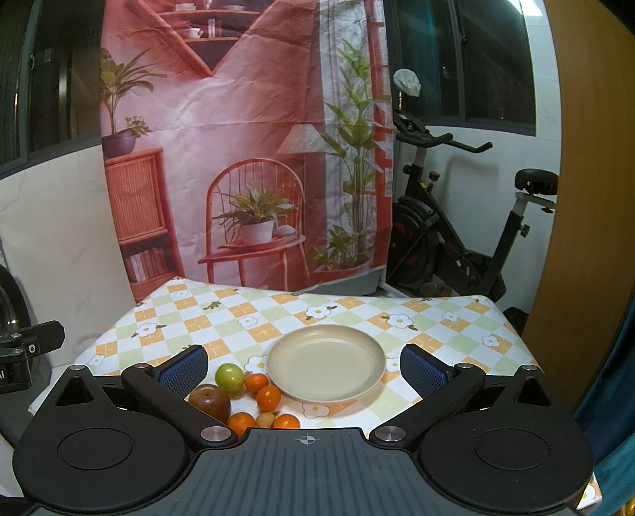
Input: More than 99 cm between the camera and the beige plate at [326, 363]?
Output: no
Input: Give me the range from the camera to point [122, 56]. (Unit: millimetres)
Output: approx. 636 mm
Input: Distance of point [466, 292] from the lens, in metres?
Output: approx. 1.256 m
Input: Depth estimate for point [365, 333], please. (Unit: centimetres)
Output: approx. 52.6 cm
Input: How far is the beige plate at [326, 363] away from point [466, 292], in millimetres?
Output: approx. 1059 mm
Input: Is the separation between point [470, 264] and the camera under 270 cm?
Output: yes
